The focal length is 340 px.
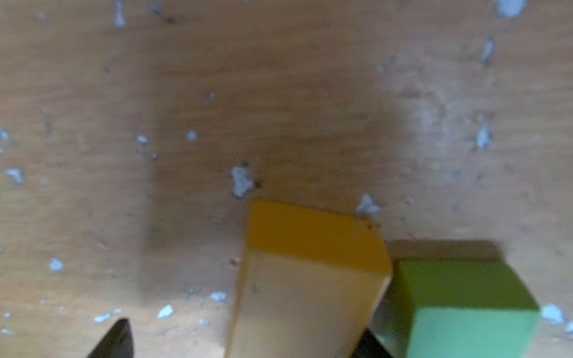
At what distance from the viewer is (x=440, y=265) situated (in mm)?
87

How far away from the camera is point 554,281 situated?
9.3 centimetres

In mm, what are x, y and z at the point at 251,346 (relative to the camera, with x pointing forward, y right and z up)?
(84, -9, -37)

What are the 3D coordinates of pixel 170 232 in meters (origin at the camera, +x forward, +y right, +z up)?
(0.085, -0.030, -0.013)

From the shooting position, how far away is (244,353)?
0.085 meters

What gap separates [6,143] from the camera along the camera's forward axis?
70 millimetres

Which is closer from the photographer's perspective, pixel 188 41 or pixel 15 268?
pixel 188 41

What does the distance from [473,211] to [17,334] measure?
0.481 feet

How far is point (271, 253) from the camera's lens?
6.8cm

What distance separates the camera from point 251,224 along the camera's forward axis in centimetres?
7.3

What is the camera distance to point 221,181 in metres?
0.077

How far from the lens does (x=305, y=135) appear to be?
7.1 cm

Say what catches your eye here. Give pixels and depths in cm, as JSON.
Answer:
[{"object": "yellow block", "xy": [305, 314], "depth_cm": 7.7}, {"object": "green block", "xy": [462, 329], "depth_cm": 8.3}]

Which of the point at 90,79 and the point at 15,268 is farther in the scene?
the point at 15,268

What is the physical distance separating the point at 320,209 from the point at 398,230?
1.8cm

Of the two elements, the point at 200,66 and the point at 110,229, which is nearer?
the point at 200,66

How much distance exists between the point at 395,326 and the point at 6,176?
0.103 meters

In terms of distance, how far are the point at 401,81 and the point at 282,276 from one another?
0.137 feet
